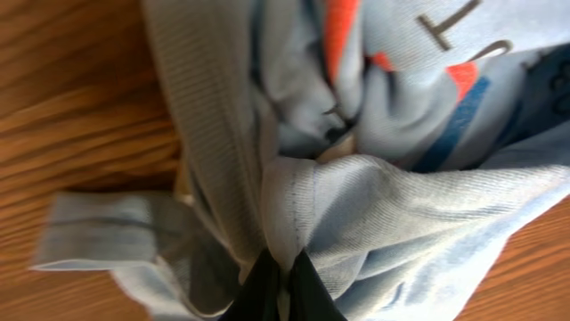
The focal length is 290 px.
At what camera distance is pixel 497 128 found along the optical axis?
11.6 cm

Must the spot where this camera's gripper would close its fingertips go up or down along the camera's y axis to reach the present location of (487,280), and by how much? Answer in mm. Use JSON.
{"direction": "down", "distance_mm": 43}

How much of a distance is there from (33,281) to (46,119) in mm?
92

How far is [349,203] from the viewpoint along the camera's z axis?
10.0 cm

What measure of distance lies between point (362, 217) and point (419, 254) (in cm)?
4.2

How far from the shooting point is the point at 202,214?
0.117 meters

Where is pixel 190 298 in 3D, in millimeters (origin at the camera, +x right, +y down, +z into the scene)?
(-45, 64, 134)

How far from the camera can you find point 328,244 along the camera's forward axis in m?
0.101

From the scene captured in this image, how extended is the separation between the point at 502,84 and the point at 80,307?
22.6cm

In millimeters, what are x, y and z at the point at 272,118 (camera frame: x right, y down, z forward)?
(-5, -15, 103)

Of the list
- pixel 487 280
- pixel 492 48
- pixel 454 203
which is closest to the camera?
pixel 492 48

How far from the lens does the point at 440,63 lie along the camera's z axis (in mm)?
86

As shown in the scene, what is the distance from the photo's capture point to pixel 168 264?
12.7cm

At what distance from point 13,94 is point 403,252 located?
15.8 cm

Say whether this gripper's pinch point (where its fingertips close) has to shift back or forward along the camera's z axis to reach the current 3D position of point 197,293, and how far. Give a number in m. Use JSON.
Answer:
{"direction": "forward", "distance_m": 0.039}

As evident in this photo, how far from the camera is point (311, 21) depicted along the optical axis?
88 mm

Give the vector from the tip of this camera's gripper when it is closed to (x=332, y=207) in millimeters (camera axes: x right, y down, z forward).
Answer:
(17, -18, 4)

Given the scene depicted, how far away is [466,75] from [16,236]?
0.194 metres

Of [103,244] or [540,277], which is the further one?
[540,277]

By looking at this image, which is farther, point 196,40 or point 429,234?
point 429,234

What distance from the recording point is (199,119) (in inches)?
3.97

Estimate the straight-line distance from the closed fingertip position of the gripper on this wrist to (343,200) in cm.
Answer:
2.9

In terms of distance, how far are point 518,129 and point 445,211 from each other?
0.049 meters

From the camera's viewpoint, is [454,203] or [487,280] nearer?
[454,203]

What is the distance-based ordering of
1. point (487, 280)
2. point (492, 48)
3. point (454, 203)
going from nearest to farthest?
point (492, 48) < point (454, 203) < point (487, 280)

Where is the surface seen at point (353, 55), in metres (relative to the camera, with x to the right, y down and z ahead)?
(0.021, -0.033, 0.089)

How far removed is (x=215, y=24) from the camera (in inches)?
3.48
